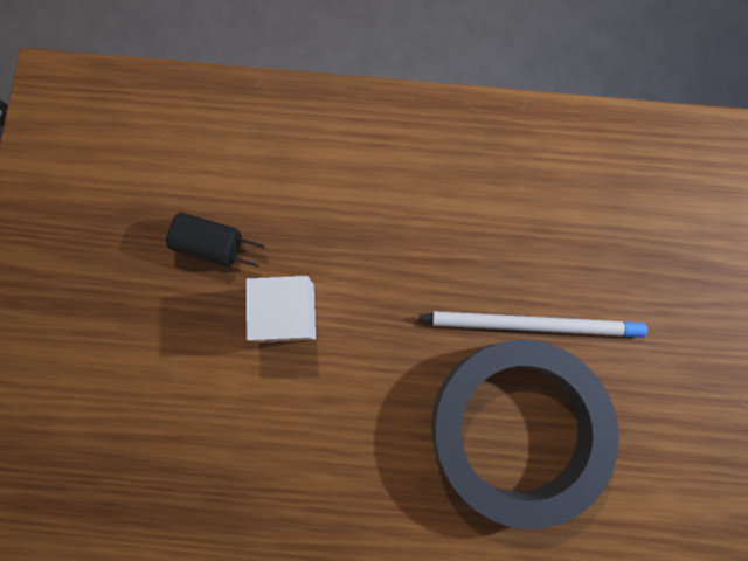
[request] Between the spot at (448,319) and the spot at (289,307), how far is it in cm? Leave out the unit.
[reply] 9.9
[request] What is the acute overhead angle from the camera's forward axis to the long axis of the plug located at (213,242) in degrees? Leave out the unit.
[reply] 74
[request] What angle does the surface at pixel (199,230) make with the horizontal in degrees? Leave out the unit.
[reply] 2
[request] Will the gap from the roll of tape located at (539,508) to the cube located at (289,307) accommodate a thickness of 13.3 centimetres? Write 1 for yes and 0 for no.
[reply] 0
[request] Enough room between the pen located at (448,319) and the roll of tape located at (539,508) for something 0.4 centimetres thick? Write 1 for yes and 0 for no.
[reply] 1
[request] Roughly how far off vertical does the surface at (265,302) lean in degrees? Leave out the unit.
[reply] 90
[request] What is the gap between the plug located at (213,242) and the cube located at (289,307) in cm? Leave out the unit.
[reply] 1.1
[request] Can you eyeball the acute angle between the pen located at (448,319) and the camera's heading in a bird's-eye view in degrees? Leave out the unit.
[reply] 87
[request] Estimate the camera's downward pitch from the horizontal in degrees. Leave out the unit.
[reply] 81
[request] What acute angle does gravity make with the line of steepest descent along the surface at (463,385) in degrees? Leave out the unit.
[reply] 90
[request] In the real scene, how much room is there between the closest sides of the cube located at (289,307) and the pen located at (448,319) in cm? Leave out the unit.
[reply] 6.3
